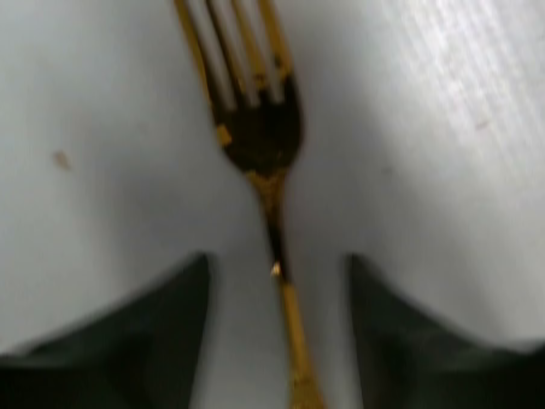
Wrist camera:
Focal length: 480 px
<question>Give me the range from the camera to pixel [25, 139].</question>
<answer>5.8 inches</answer>
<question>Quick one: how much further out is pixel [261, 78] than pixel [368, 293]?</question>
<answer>1.0 inches</answer>
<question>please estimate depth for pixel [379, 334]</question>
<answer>3.2 inches</answer>
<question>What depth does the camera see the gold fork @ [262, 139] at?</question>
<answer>5.3 inches</answer>
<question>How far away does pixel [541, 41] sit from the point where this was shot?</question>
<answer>4.7 inches</answer>
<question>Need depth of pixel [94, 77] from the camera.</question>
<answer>5.4 inches</answer>
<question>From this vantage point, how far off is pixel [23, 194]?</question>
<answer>6.1 inches</answer>
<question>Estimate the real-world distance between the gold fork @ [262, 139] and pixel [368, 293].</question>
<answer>2.1 inches</answer>
